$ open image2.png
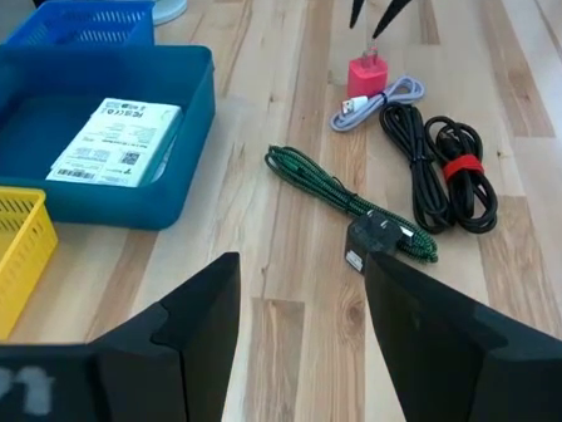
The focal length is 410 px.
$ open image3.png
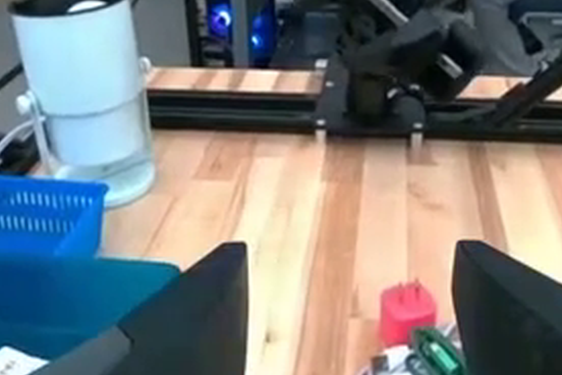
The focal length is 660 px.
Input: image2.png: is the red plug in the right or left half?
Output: right
